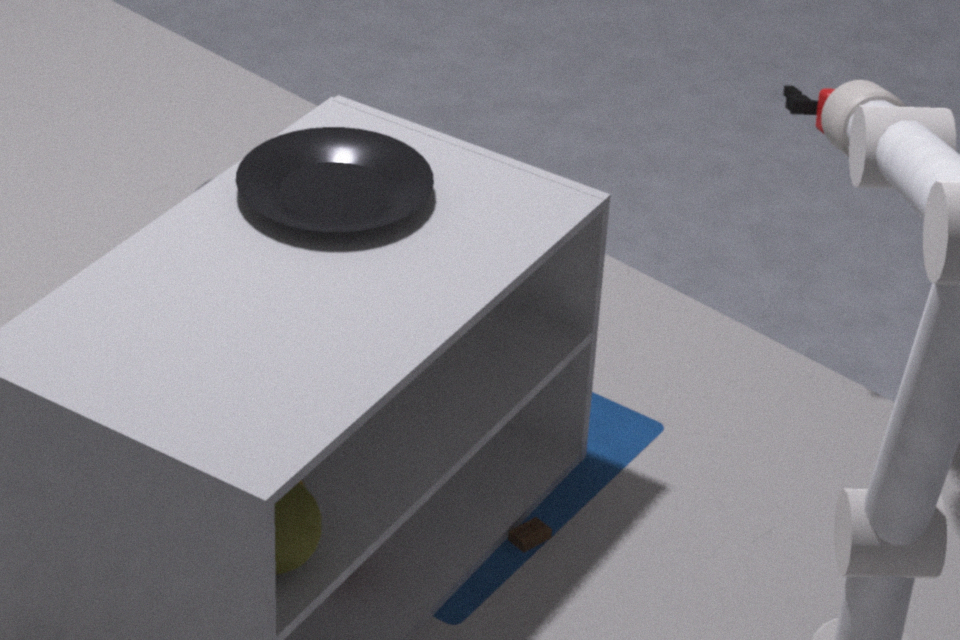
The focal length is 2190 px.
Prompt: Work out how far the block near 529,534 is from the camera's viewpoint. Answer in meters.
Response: ~1.91 meters

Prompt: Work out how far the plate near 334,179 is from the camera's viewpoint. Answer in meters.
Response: ~1.84 meters

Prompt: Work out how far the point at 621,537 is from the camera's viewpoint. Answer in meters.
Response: ~1.93 meters

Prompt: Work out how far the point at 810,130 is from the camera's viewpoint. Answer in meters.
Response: ~3.71 meters

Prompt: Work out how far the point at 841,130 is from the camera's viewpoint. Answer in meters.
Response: ~1.86 meters

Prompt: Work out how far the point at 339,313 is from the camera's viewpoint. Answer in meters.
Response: ~1.69 meters

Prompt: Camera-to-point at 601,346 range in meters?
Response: ~2.16 meters

